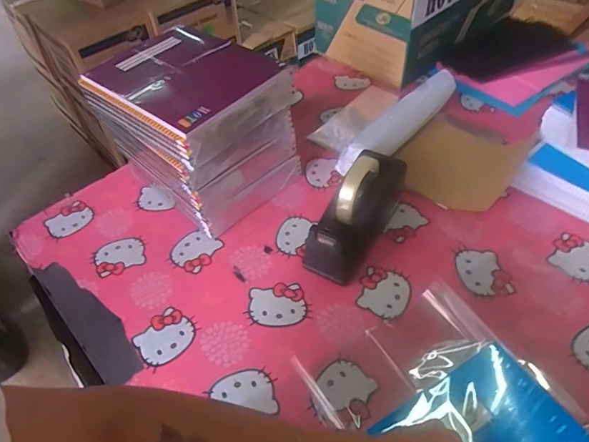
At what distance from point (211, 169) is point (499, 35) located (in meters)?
0.899

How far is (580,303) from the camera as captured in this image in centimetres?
63.5

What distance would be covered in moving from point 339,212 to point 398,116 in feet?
0.886

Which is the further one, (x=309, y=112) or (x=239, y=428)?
(x=309, y=112)

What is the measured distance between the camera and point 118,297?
0.672 m

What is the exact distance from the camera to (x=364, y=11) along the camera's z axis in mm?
992

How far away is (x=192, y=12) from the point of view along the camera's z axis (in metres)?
2.080

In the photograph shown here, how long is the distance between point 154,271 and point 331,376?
1.070 ft

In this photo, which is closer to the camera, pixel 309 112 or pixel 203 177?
pixel 203 177

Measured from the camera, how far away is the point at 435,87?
0.880 metres

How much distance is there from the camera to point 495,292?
2.140ft

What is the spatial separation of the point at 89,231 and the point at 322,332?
0.459 metres

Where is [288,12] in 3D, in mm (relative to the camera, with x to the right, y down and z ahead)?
(-38, -1218, 2603)

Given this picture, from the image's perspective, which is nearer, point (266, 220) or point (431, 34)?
point (266, 220)

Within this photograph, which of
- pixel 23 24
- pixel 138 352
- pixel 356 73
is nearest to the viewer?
pixel 138 352

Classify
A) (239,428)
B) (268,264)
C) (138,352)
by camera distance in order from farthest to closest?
(268,264) → (138,352) → (239,428)

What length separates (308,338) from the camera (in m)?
0.612

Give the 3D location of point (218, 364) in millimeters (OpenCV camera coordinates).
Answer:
(-103, 193, 595)

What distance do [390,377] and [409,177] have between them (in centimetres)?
45.0

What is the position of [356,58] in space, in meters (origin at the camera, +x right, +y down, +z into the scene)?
(0.148, -0.391, 1.079)

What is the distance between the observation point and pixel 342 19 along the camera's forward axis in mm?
1064

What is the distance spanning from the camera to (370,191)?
0.690m

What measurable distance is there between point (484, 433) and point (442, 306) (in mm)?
181
